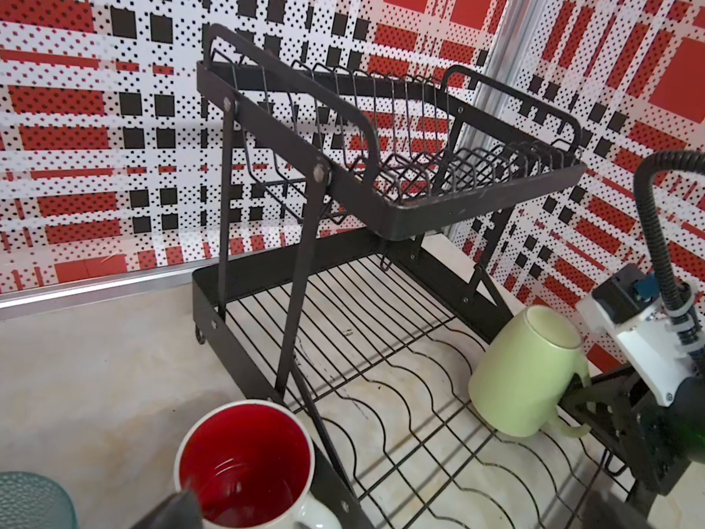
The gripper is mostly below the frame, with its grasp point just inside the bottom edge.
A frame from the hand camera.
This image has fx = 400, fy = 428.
Input: How much do the fingers need to go left or right to get in line with the dish rack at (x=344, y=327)?
Output: 5 centimetres to the left
Input: I'm aiming for the pale-green mug at (x=533, y=361): left or right from here?
Output: right
Input: Ignoring left-right and up-down, how far ahead of the fingers along the gripper's axis is the pale-green mug at (x=533, y=361)?
Output: 23 centimetres
Input: Camera distance of the white red-lined mug at (x=246, y=452)?
Output: 30 centimetres
Input: how far is the white red-lined mug at (x=246, y=452) off the gripper centerline, left or right?
Output: 11 centimetres to the left
